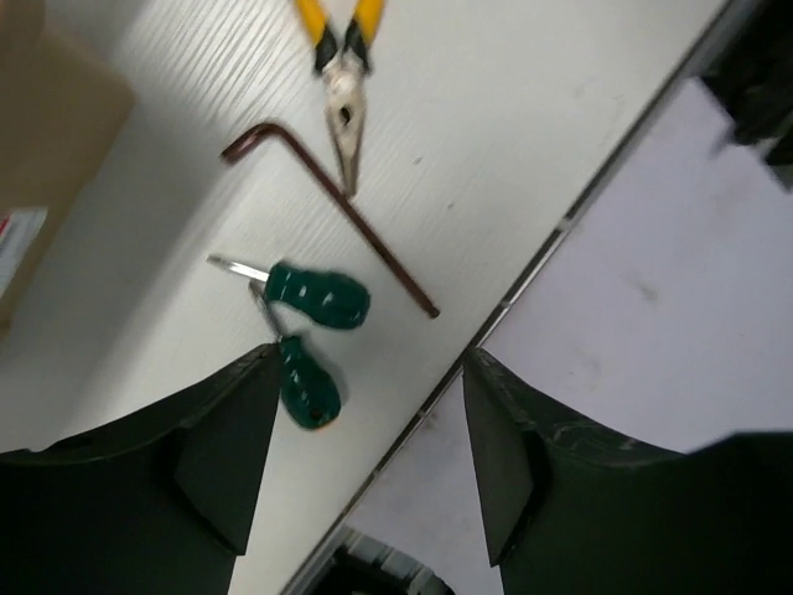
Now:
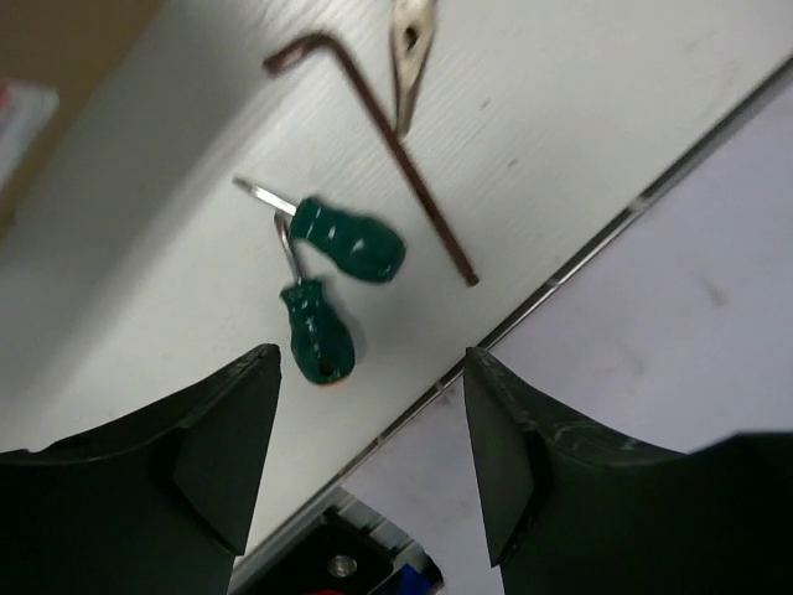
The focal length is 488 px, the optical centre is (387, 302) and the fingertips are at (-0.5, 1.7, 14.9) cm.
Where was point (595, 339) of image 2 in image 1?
[551, 347]
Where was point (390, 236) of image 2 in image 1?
[355, 286]
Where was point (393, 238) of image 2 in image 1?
[357, 287]
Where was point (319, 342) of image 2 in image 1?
[305, 391]
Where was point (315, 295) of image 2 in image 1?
[296, 349]
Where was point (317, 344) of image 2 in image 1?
[304, 392]
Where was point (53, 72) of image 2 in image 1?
[44, 192]
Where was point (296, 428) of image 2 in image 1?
[295, 476]
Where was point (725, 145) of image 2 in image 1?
[626, 165]
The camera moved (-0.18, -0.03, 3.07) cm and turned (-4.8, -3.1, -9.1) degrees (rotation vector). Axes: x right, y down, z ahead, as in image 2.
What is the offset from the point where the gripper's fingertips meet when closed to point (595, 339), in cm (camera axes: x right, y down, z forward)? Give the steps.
Match in image 1: (551, 347)
Lens distortion: small, but there's too little parallax to triangulate reliably
Depth by eye ≈ 30.7 cm
Right of the camera = (x − centre x) × depth ÷ focal length = (595 − 387) × 30.7 ÷ 488 = 13.1 cm
Down from the camera = (y − centre y) × depth ÷ focal length = (339 − 302) × 30.7 ÷ 488 = 2.3 cm
Offset = (right, down, depth) − fingertips = (13.1, 2.3, 30.7) − (-0.5, 1.7, 14.9) = (13.6, 0.6, 15.8) cm
If I closed now, would that point be between the fingertips? no
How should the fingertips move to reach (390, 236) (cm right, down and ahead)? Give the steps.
Match in image 1: (355, 286)
Lens distortion: small
Without the rotation = (355, 286) rotated by (4.8, 3.1, 9.1) degrees = (387, 242)
Parallax in y = 242 − 236 = 6 px, too small to triangulate
Depth by eye ≈ 25.4 cm
Right of the camera = (x − centre x) × depth ÷ focal length = (390 − 387) × 25.4 ÷ 488 = 0.2 cm
Down from the camera = (y − centre y) × depth ÷ focal length = (236 − 302) × 25.4 ÷ 488 = -3.4 cm
Offset = (right, down, depth) − fingertips = (0.2, -3.4, 25.4) − (-0.5, 1.7, 14.9) = (0.7, -5.1, 10.5) cm
If I closed now, would that point be between the fingertips? no
